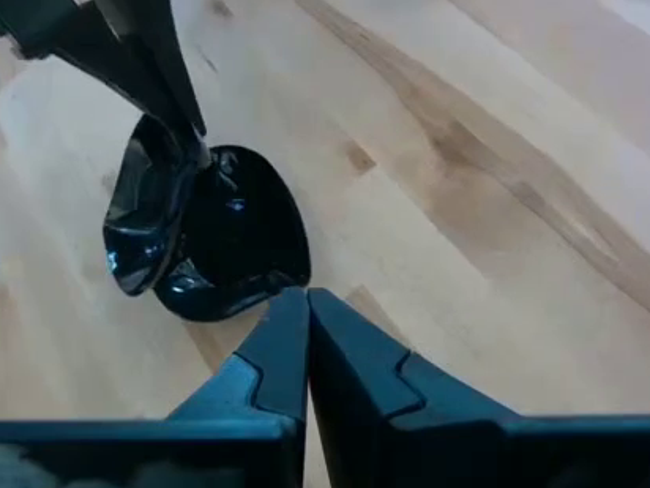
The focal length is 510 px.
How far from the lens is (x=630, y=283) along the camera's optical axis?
0.226 metres

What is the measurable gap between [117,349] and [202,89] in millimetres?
162

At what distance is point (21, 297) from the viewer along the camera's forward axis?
29.8 cm

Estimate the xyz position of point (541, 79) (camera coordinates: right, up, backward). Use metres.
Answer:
(0.104, 0.080, -0.258)

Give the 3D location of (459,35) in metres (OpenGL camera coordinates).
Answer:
(0.070, 0.110, -0.275)

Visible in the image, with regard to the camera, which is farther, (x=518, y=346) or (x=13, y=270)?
(x=13, y=270)

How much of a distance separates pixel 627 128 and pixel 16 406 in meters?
0.345

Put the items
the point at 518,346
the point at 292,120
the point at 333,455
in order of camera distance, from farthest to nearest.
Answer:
the point at 292,120, the point at 518,346, the point at 333,455

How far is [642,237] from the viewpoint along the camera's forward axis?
0.230m

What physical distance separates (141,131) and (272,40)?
0.118 m

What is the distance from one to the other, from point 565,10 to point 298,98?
140 mm

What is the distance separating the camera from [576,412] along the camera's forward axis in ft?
0.723

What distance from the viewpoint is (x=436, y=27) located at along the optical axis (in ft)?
0.918

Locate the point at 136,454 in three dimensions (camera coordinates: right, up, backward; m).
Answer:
(-0.012, -0.014, -0.033)

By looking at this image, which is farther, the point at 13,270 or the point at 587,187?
the point at 13,270

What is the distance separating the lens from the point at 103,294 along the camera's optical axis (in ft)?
0.934

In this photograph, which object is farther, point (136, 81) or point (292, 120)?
point (292, 120)

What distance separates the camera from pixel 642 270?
0.227 metres

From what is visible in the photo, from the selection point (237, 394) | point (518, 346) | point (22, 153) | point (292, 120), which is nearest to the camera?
point (237, 394)

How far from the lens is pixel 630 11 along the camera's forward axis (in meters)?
0.257

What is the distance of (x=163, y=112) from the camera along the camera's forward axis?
0.681 ft

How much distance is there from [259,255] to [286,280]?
18mm
